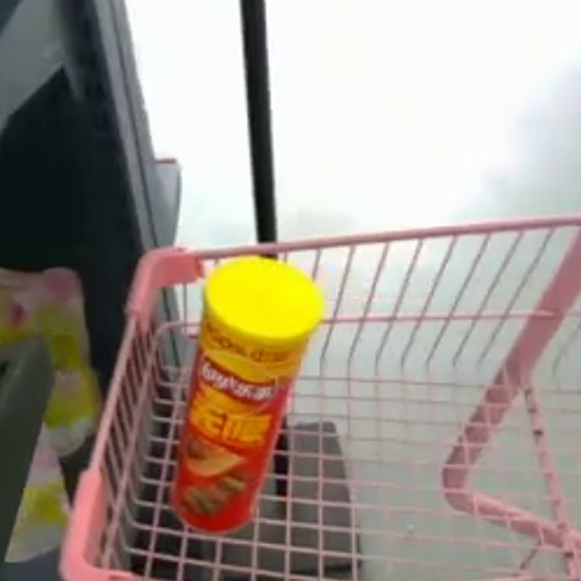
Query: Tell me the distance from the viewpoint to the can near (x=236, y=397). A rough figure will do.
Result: Around 18 inches.
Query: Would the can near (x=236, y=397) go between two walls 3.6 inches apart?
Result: Yes.
